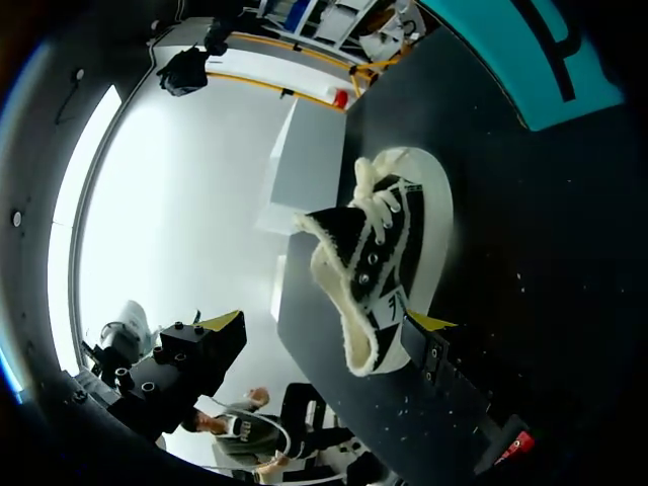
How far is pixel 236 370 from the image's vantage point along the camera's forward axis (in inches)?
53.42

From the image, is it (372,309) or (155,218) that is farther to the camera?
(155,218)

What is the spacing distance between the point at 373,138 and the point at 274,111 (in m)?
1.667

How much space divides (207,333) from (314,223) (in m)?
0.112

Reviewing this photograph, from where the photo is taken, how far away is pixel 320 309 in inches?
17.01

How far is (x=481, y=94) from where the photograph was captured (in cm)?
14.6

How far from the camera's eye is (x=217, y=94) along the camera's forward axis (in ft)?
4.682

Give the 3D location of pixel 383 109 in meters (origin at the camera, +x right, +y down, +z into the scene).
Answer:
(0.108, -0.244, 0.337)

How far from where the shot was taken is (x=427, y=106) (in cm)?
23.0

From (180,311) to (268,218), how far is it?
4.229ft

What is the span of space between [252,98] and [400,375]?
2.103m

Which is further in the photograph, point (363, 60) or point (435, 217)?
point (363, 60)

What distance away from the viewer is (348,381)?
284 millimetres

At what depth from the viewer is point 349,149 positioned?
0.446 meters

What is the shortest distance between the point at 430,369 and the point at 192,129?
1977mm

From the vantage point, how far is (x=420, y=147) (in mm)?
241

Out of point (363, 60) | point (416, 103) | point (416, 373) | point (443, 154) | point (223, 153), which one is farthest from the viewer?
point (363, 60)

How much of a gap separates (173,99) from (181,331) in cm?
224.7

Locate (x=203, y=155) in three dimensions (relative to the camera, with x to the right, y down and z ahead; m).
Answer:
(-0.957, -0.667, 1.386)

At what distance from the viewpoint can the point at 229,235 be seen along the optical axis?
145.3 centimetres

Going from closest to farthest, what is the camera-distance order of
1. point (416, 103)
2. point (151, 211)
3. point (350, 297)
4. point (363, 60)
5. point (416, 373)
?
point (350, 297) → point (416, 373) → point (416, 103) → point (151, 211) → point (363, 60)

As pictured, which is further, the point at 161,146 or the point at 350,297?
the point at 161,146

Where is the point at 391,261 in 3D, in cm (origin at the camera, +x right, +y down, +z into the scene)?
(5.6, 1.8, 17.6)
